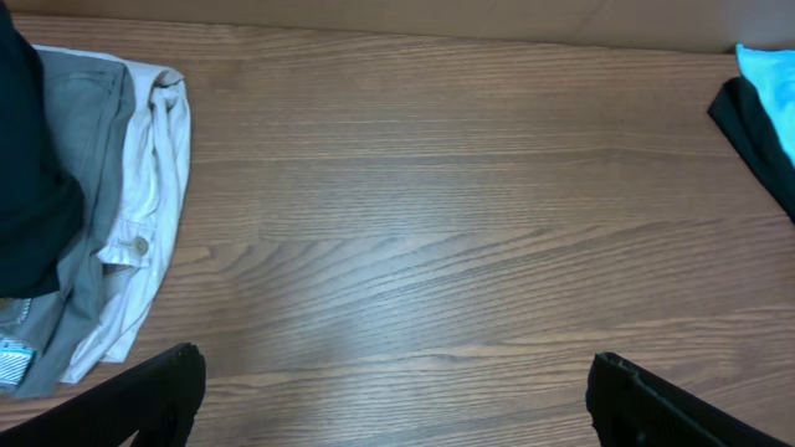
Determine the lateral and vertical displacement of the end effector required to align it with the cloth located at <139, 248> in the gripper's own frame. Left by 22.6cm, down by 10.1cm.
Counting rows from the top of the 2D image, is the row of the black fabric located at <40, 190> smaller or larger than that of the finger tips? Smaller.
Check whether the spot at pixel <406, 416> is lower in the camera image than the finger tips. Yes.
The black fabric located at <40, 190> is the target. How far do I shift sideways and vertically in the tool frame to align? Left by 23.3cm, down by 2.3cm.
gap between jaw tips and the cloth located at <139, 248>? 34.0cm.
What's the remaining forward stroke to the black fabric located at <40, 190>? 17.2cm.
